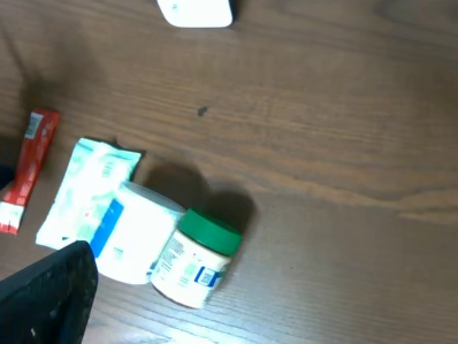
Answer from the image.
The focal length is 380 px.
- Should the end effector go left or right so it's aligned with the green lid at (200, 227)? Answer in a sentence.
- In this image, the green lid at (200, 227) sits on the gripper's left.
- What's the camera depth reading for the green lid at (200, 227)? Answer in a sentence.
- In camera coordinates, the green lid at (200, 227) has a depth of 0.377 metres.
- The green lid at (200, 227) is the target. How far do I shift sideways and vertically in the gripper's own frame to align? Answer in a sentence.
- In the gripper's own frame, pointing the fingers straight at the green lid at (200, 227) calls for a shift of 0.079 metres to the left and 0.170 metres down.
